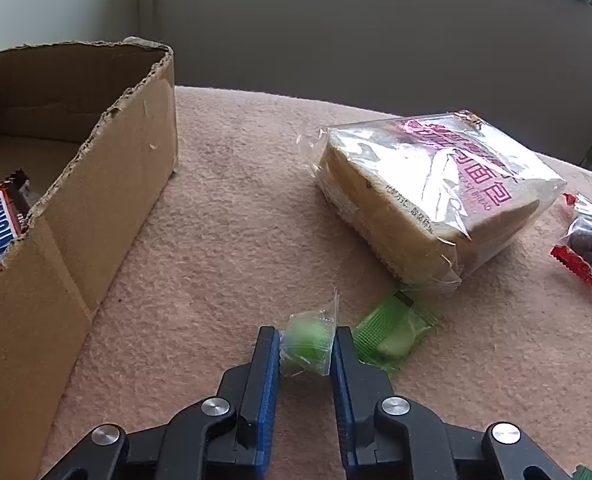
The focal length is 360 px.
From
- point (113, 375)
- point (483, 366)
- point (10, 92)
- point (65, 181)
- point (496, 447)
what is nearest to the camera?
point (496, 447)

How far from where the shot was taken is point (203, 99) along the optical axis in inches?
8.80

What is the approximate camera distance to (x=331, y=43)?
1.934 feet

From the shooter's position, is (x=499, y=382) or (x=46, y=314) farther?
(x=499, y=382)

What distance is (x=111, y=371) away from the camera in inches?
4.28

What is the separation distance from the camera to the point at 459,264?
0.421ft

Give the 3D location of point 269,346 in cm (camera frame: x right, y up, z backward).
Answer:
(-0.8, -3.2, -10.7)

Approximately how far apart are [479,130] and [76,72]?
0.23 metres

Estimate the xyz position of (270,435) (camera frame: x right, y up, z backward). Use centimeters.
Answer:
(-0.6, -4.8, -7.9)

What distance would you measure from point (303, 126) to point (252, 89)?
1.673 feet

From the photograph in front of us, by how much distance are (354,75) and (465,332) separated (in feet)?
2.01

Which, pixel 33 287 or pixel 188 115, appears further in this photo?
pixel 188 115

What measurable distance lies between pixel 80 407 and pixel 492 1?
770 millimetres

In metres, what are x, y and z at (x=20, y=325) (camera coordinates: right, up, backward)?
(-0.069, -0.021, -0.069)

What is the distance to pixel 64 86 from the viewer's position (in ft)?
0.51

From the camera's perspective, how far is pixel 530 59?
564mm

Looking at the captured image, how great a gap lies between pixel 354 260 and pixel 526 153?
116mm

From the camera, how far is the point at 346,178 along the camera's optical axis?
0.16 metres

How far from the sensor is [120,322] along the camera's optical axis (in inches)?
4.78

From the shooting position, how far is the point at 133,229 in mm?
139

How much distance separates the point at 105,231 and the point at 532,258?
0.21m

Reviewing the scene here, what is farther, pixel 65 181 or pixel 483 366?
pixel 483 366

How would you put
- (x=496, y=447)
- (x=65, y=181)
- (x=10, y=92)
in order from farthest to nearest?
(x=10, y=92)
(x=65, y=181)
(x=496, y=447)
